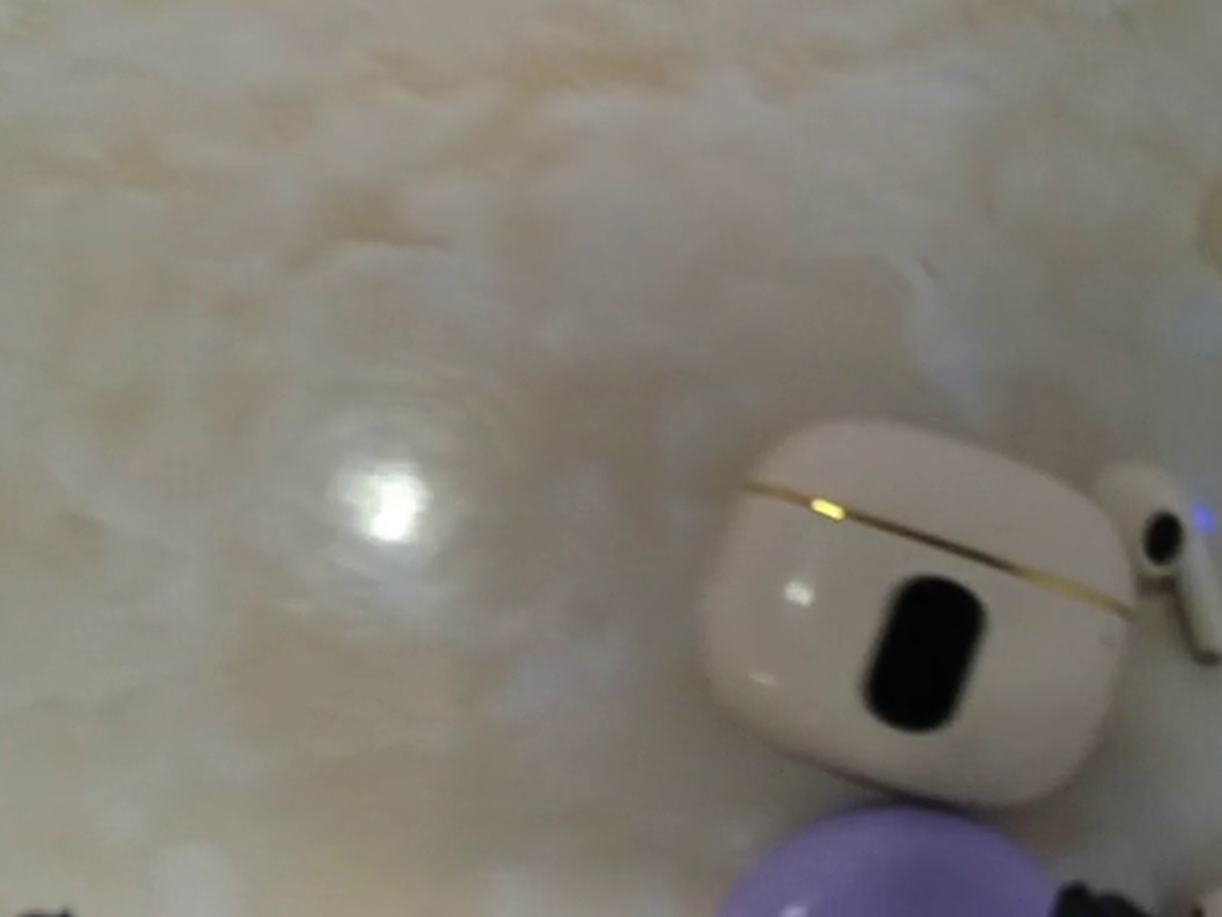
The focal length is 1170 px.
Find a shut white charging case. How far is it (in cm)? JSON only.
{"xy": [908, 607], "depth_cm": 13.6}
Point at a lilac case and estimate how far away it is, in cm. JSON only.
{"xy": [890, 874], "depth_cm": 13.6}
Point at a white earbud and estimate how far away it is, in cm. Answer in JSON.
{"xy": [1177, 564], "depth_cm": 14.4}
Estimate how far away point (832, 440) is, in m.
0.15
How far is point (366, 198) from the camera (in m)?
0.18
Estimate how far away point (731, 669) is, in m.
0.14
